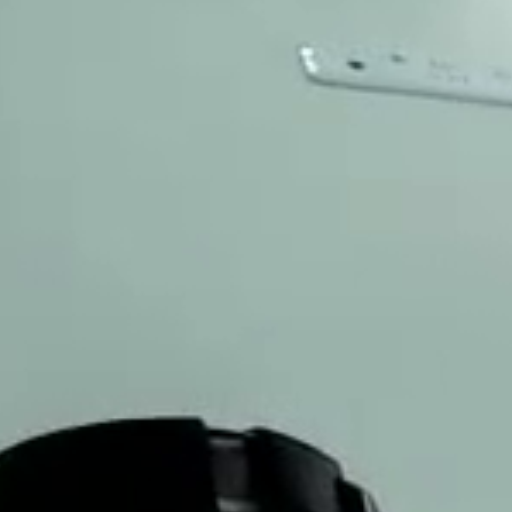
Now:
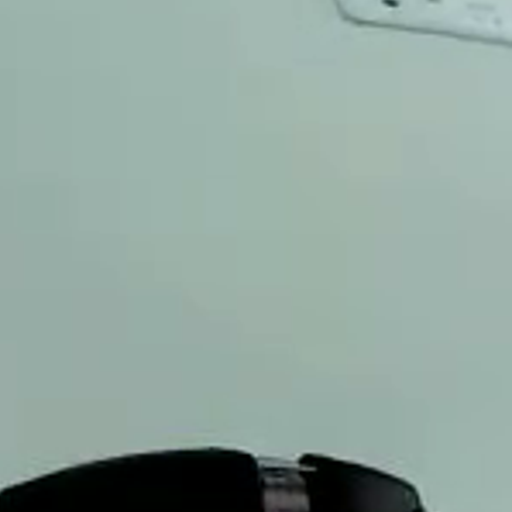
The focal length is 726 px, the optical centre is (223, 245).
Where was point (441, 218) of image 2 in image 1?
[402, 259]
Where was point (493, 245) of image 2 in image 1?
[450, 283]
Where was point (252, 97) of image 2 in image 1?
[229, 154]
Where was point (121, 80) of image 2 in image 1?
[109, 139]
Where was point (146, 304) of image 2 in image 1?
[129, 335]
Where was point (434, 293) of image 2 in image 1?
[393, 326]
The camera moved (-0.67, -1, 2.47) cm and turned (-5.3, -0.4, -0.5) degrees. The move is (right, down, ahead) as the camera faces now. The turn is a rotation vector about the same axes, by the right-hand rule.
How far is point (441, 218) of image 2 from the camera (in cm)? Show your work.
Match in image 1: (402, 259)
Lens distortion: too large to triangulate
Estimated depth ≈ 26.1 cm
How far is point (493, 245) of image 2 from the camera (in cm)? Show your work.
Match in image 1: (450, 283)
Lens distortion: too large to triangulate
Estimated depth ≈ 25.3 cm
